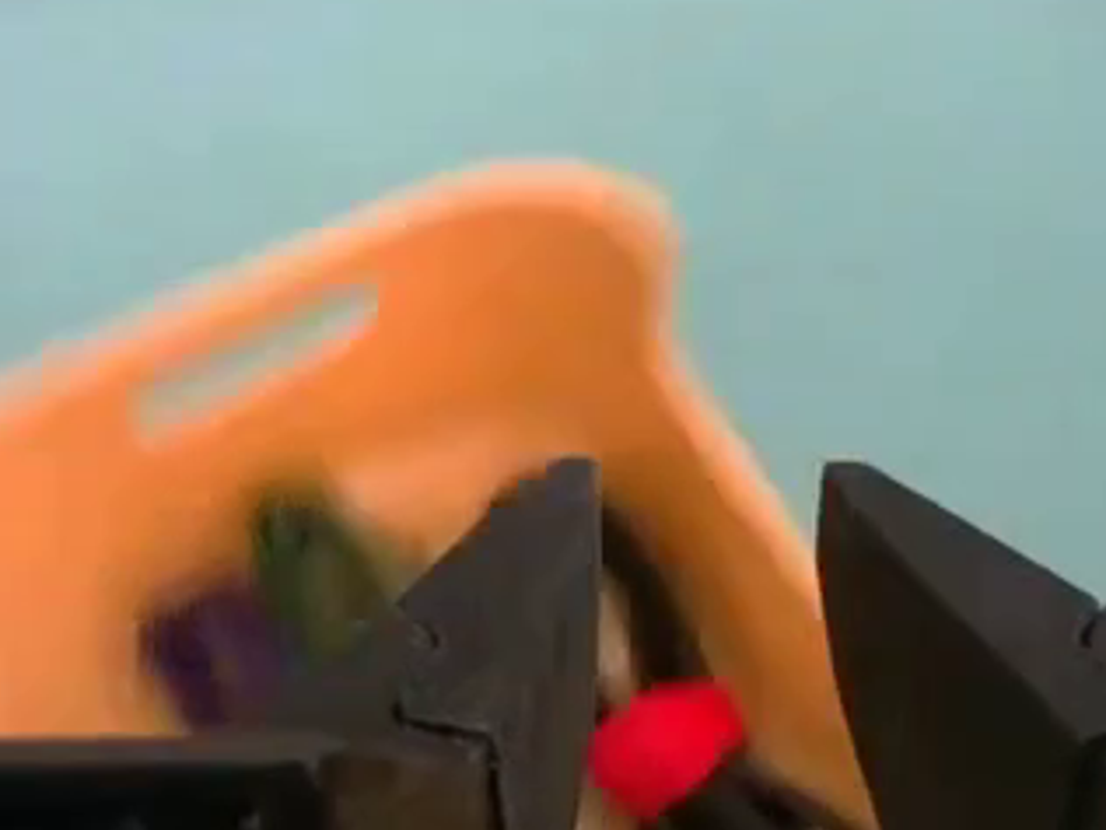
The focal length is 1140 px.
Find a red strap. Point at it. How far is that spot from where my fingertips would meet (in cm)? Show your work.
Where the fingertips would meet: pixel (718, 508), depth ≈ 11.0 cm
Red strap: pixel (666, 737), depth ≈ 22.0 cm
Forward = object depth − fingertip depth = 22.0 − 11.0 = 11.0 cm
Right of the fingertips ≈ 0.0 cm
Down from the fingertips ≈ 6.4 cm
Straight-line distance = √(forward² + right² + down²) = √(11.0² + 0.0² + 6.4²) = 12.7 cm
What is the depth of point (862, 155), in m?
0.328
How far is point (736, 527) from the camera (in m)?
0.226
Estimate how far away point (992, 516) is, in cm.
28.2
